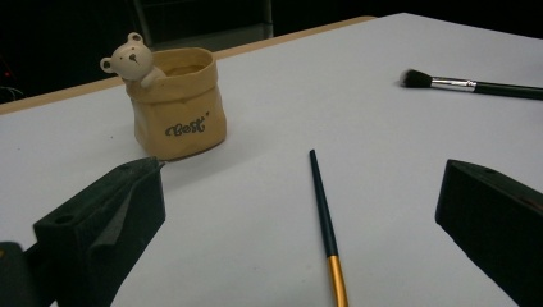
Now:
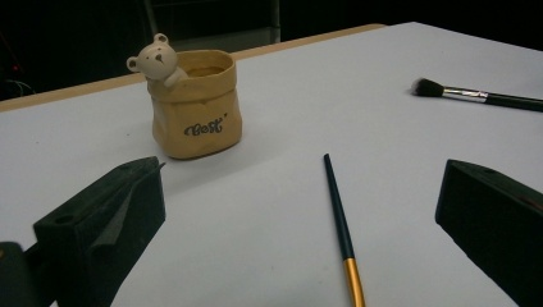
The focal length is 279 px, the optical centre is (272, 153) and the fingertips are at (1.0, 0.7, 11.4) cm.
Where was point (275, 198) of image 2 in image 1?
[260, 197]
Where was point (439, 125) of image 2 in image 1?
[428, 117]
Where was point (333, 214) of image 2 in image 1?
[318, 211]
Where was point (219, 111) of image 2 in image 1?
[201, 110]
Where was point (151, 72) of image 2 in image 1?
[126, 72]
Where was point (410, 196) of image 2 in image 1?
[398, 190]
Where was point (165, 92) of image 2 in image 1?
[143, 93]
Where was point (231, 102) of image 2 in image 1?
[212, 101]
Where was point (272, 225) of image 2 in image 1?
[256, 225]
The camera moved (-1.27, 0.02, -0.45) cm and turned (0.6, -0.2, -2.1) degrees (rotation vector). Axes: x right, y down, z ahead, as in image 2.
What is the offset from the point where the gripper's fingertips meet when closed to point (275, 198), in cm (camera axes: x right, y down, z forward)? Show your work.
In image 1: (260, 197)
Lens distortion: small
Corrected for the turn = (260, 197) rotated by (-0.6, 0.2, 2.1) degrees = (259, 200)
Disparity in x = 259 − 275 = -16 px
Pixels from centre = 259 − 272 = -13 px
Depth = (focal length × move right − pixels from centre × move ahead) ÷ disparity = (279 × (-1.27) − (-13) × (-0.45)) ÷ (-16) = (-354.33 − 5.85) ÷ (-16) = -360.18 ÷ (-16) = 22.5 cm
Right of the camera = (x − centre x) × depth ÷ focal length = (275 − 272) × 22.5 ÷ 279 = 0.2 cm
Down from the camera = (y − centre y) × depth ÷ focal length = (198 − 153) × 22.5 ÷ 279 = 3.6 cm
From the fingertips = (right, down, depth) − fingertips = (0.2, 3.6, 22.5) − (1.0, 0.7, 11.4) = (-0.8, 2.9, 11.1) cm
Between the fingers? no
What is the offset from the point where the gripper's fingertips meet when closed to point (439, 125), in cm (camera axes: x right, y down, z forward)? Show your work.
In image 1: (428, 117)
Lens distortion: small
Corrected for the turn = (428, 117) rotated by (-0.6, 0.2, 2.1) degrees = (430, 126)
Disparity in x = 430 − 439 = -9 px, too small to triangulate
Depth by eye ≈ 29.4 cm
Right of the camera ≈ 17.8 cm
Down from the camera ≈ -3.0 cm
From the fingertips = (right, down, depth) − fingertips = (17.8, -3.0, 29.4) − (1.0, 0.7, 11.4) = (16.8, -3.7, 18.0) cm
Between the fingers? no
